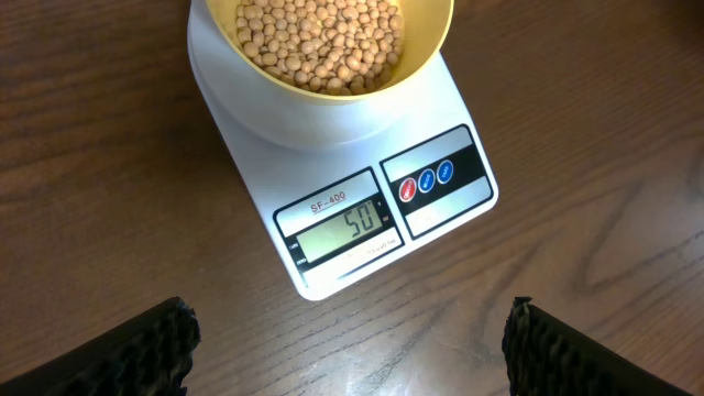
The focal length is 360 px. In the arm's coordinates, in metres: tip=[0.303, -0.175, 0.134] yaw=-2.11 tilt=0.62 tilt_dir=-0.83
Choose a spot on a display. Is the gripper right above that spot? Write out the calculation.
Display: pixel (343, 229)
Spot straight below the gripper: (312, 279)
Error right in the image ≈ 0.018 m
Error up in the image ≈ 0.032 m
Image right, in the arm's axes = (cos(yaw), sin(yaw)) = (cos(-2.11), sin(-2.11)) = (-0.513, -0.858)
Image up, in the arm's axes = (-sin(yaw), cos(yaw)) = (0.858, -0.513)
Move = error right × image right + error up × image up = 0.018 × (-0.513, -0.858) + 0.032 × (0.858, -0.513) = (0.018, -0.032) m
Goal = tip + move = (0.303, -0.175) + (0.018, -0.032) = (0.321, -0.207) m
Distance to move = √(0.018² + (-0.032)²) = 0.037 m
Lined up (within 0.02 m)? 0.037 ≥ 0.02, so no
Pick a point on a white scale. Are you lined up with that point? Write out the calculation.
White scale: pixel (360, 194)
Spot straight below the gripper: (312, 279)
Error right in the image ≈ 0.027 m
Error up in the image ≈ 0.054 m
Image right, in the arm's axes = (cos(yaw), sin(yaw)) = (cos(-2.11), sin(-2.11)) = (-0.513, -0.858)
Image up, in the arm's axes = (-sin(yaw), cos(yaw)) = (0.858, -0.513)
Move = error right × image right + error up × image up = 0.027 × (-0.513, -0.858) + 0.054 × (0.858, -0.513) = (0.032, -0.051) m
Goal = tip + move = (0.303, -0.175) + (0.032, -0.051) = (0.335, -0.226) m
Distance to move = √(0.032² + (-0.051)²) = 0.060 m
Lined up (within 0.02 m)? 0.060 ≥ 0.02, so no
